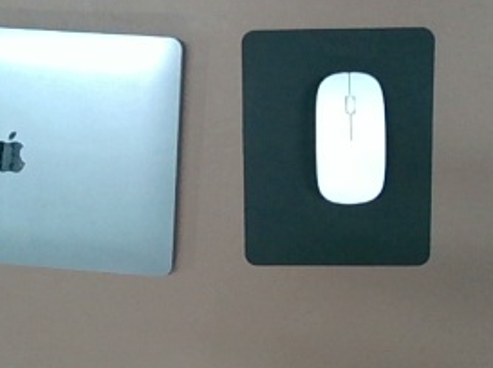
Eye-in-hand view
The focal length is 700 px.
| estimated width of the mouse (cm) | 5.7 |
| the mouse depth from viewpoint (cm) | 57.9 |
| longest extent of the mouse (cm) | 11.0 |
